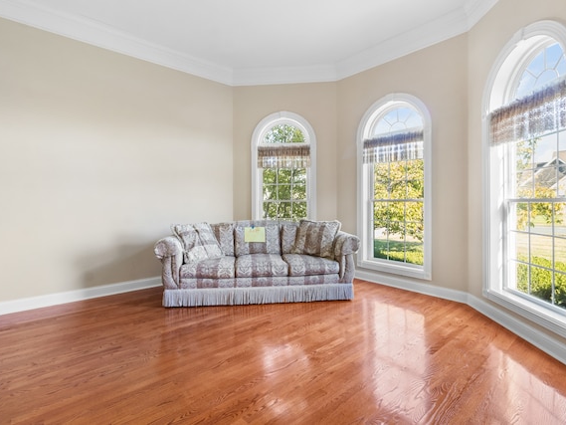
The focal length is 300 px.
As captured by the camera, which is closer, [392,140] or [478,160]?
[478,160]

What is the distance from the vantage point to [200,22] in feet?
11.4

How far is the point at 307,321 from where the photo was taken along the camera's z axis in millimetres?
2850

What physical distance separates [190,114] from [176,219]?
5.05 ft

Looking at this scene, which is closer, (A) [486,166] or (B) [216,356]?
(B) [216,356]

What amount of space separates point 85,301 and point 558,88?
190 inches

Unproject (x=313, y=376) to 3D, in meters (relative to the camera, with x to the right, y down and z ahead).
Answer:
(0.20, 1.06, 1.95)

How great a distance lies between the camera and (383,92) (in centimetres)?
415

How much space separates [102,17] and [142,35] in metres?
0.46

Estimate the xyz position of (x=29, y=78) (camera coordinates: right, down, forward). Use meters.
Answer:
(-2.67, -1.41, 3.07)

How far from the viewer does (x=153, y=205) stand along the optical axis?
13.1ft

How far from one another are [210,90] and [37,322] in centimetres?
363

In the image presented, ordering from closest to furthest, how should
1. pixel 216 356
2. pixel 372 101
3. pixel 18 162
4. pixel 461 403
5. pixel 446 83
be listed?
pixel 461 403
pixel 216 356
pixel 18 162
pixel 446 83
pixel 372 101

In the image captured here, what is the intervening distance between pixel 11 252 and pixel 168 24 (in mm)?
3038

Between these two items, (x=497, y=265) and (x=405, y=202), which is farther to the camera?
(x=405, y=202)

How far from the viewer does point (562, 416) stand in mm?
1648

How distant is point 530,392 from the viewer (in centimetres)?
184

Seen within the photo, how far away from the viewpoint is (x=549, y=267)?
8.43 feet

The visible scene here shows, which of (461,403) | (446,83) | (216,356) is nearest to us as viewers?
(461,403)

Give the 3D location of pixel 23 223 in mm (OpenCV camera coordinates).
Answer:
(-2715, 115, 3050)

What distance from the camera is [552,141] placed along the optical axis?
97.9 inches

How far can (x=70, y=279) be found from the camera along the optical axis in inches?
132

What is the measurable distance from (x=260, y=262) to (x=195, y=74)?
9.70 feet
